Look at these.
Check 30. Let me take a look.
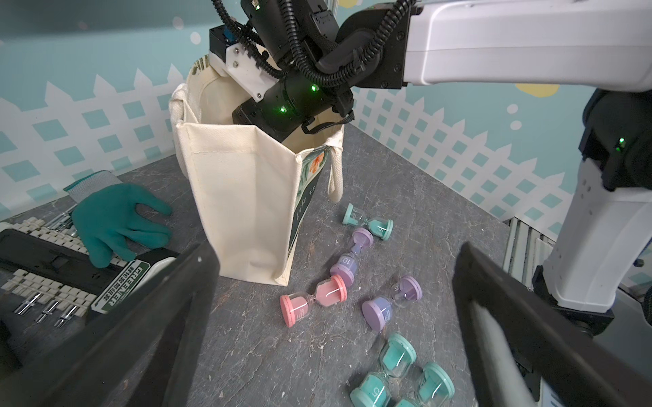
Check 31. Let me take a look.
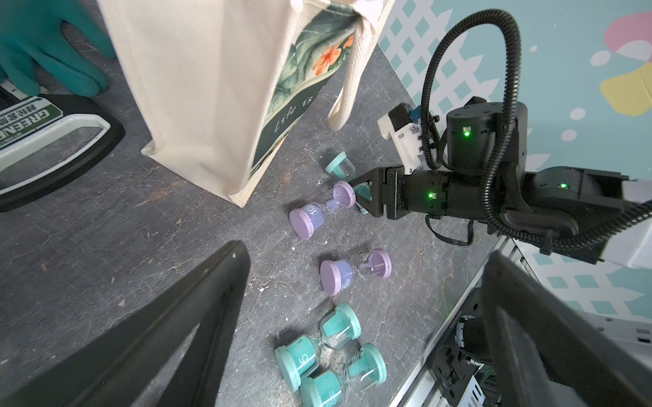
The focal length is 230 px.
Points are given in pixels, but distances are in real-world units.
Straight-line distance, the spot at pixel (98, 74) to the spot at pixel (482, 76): 664 millimetres.
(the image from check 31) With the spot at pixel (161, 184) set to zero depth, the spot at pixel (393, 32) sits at 304 millimetres.
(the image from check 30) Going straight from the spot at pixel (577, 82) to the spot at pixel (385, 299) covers 348 millimetres.
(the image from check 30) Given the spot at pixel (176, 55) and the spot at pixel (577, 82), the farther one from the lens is the spot at pixel (176, 55).
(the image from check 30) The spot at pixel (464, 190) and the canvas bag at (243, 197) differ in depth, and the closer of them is the canvas bag at (243, 197).
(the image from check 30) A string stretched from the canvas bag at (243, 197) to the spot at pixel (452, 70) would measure 227 millimetres.
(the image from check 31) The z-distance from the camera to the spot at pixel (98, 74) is 260 millimetres.
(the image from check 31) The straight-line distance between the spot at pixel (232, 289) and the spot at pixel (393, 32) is 708 millimetres.
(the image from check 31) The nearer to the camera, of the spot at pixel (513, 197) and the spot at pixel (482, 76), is the spot at pixel (513, 197).
